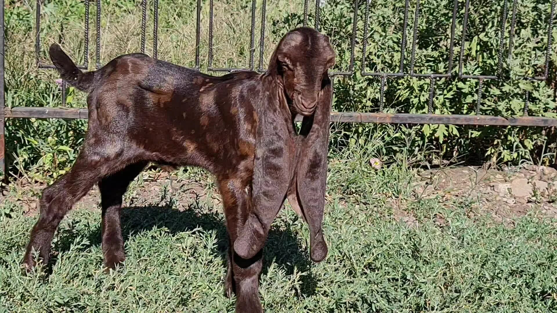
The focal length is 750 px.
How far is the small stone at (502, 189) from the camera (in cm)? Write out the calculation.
Edges: (493, 188), (510, 188)
Physical size ≈ 15.1 cm
Size in the image = 510 - 493 = 17 px
Distance = focal length · physical size / size in the image = 750 · 15.1 / 17 = 666.2 cm
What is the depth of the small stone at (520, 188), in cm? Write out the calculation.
Edges: (510, 187), (532, 187)
Physical size ≈ 19.7 cm
Size in the image = 532 - 510 = 22 px
Distance = focal length · physical size / size in the image = 750 · 19.7 / 22 = 671.6 cm
